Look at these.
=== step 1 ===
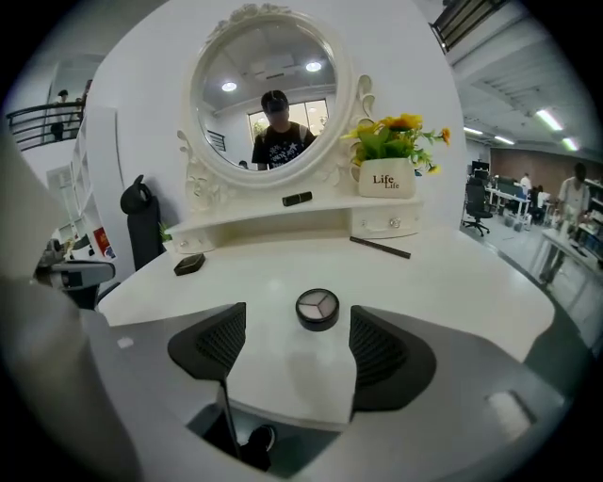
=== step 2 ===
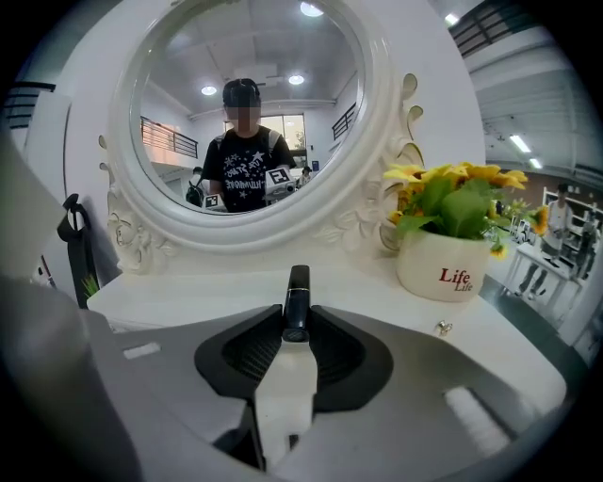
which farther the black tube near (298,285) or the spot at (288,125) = spot at (288,125)
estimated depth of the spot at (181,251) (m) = 0.20
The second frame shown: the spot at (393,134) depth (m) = 0.15
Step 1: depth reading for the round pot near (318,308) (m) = 0.14
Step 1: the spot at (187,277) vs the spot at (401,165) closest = spot at (401,165)
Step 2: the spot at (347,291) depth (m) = 0.17
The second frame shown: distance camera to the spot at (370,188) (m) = 0.18
